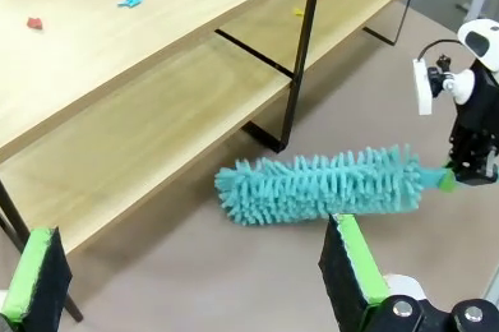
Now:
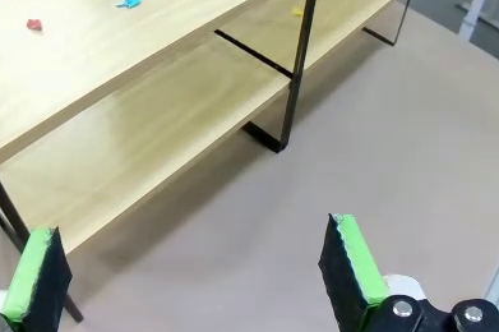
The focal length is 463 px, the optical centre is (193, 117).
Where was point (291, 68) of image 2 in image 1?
[292, 68]
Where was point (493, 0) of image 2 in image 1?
[493, 0]
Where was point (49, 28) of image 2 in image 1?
[49, 27]
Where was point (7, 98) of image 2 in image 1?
[7, 97]
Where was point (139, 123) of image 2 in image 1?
[140, 122]
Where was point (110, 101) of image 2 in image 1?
[111, 100]
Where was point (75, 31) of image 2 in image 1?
[76, 30]
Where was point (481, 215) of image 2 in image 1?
[481, 215]
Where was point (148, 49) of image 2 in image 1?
[149, 48]
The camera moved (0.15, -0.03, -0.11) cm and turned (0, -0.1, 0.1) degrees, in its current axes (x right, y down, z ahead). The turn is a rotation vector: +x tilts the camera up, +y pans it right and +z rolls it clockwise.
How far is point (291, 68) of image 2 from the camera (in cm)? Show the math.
Same point in image 1: (292, 68)
Lens distortion: small
Corrected for the turn = (292, 68) rotated by (0, 0.1, -0.1) degrees = (293, 68)
Disparity in x = 293 - 291 = 2 px, too small to triangulate
Depth ~ 64.0 cm
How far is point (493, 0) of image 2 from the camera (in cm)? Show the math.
Same point in image 1: (493, 0)
Lens distortion: too large to triangulate
Depth ~ 259.5 cm
